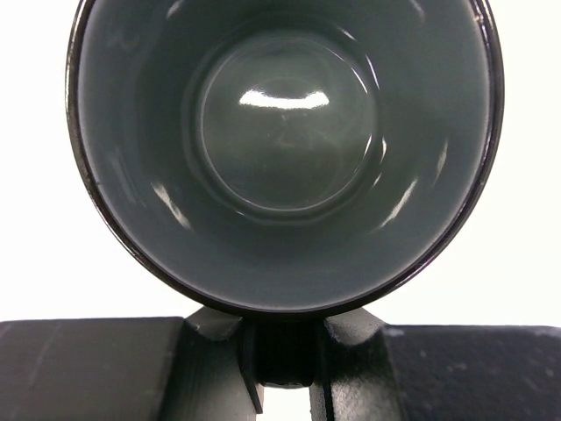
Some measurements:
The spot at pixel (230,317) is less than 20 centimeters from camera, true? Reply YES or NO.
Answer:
YES
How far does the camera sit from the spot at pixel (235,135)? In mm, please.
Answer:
Roughly 139 millimeters.
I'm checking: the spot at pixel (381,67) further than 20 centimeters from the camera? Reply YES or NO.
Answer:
NO
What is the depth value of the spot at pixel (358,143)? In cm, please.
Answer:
I'd say 13.9 centimeters.
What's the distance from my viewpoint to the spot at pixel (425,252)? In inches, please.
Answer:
Approximately 3.6 inches.
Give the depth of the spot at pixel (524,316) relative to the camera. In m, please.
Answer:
The camera is 0.206 meters from the spot at pixel (524,316).
